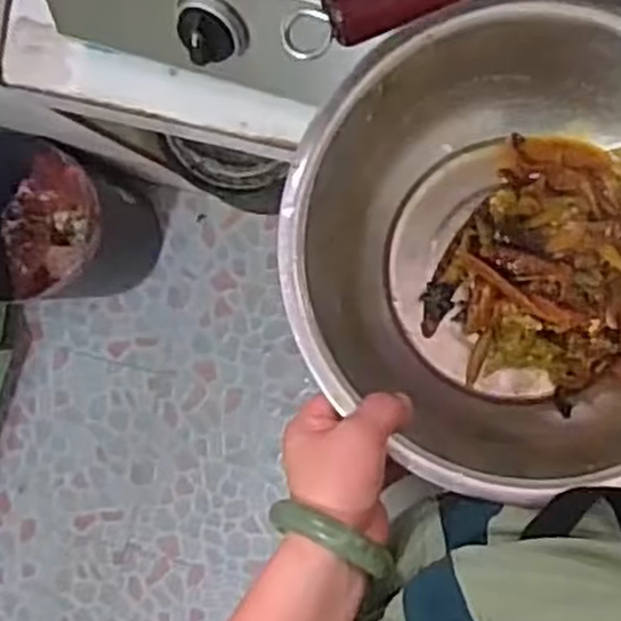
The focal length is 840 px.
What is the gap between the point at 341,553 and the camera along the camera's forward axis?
412mm

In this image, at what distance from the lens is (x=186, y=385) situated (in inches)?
53.89

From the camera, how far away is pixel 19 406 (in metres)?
1.365

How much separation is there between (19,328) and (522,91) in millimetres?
1023

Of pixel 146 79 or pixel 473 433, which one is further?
pixel 146 79

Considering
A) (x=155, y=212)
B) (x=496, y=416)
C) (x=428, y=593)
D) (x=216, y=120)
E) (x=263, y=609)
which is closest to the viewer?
(x=428, y=593)

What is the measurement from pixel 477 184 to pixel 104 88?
37.2 centimetres

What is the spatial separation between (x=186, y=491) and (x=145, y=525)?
8.3cm

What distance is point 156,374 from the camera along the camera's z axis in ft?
4.527

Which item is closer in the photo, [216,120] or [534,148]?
[534,148]

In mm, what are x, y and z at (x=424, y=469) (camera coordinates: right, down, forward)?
(64, 90, 466)

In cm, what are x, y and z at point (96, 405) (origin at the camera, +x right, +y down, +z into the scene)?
(-33.5, 15.5, 138.3)

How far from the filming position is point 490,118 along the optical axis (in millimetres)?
550

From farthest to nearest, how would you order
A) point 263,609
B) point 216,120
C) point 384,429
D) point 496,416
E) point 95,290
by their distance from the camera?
point 95,290 → point 216,120 → point 496,416 → point 384,429 → point 263,609

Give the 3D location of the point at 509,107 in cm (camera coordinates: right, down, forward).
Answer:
(13.0, -13.0, 54.6)

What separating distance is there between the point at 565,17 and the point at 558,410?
0.237m

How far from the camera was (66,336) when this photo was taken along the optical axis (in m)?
1.380

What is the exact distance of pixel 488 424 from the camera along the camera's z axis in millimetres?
535

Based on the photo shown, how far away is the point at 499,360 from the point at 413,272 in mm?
82

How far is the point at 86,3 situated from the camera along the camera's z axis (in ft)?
2.383

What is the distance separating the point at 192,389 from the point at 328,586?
0.970 meters

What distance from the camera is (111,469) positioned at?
1370 millimetres
